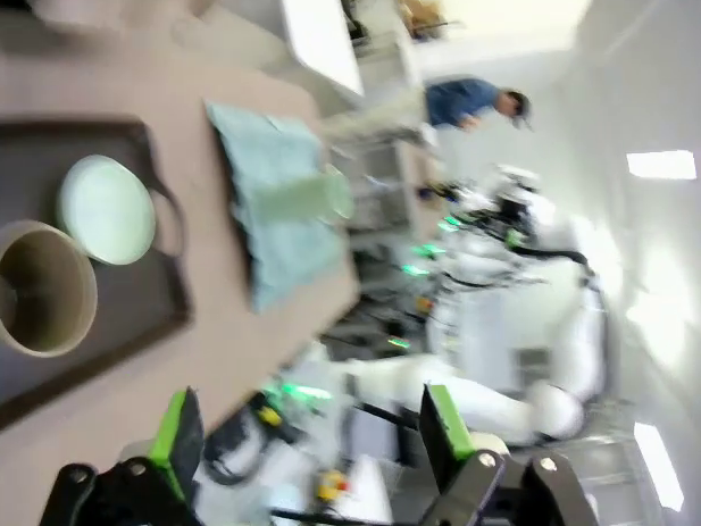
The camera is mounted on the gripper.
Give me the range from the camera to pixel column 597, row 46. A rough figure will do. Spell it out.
Three thousand one hundred ninety-one millimetres.
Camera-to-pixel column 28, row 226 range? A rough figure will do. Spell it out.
Two hundred ten millimetres.
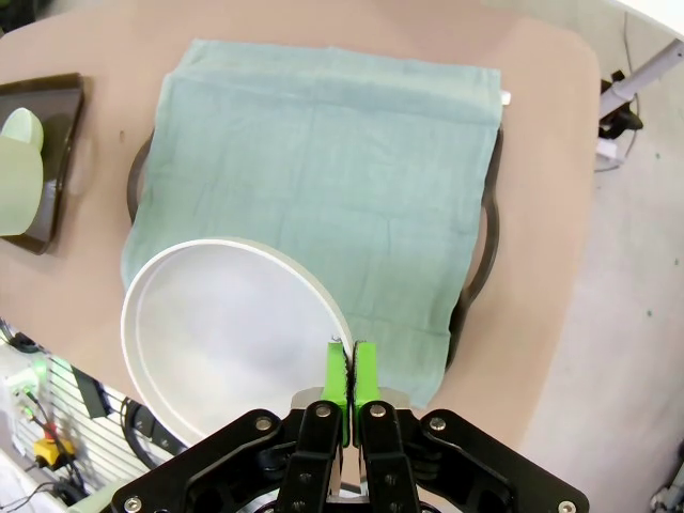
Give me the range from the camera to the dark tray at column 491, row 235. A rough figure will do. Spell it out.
Three hundred fifty millimetres.
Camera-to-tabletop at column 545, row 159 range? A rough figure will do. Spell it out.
Three hundred seventy millimetres.
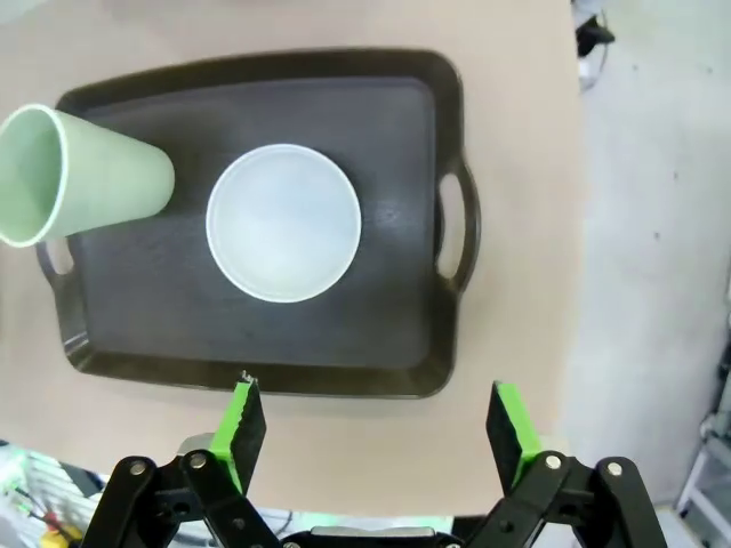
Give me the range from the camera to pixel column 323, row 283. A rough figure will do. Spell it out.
Two hundred ninety-nine millimetres.
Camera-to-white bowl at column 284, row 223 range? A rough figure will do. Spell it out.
Three hundred twenty-eight millimetres.
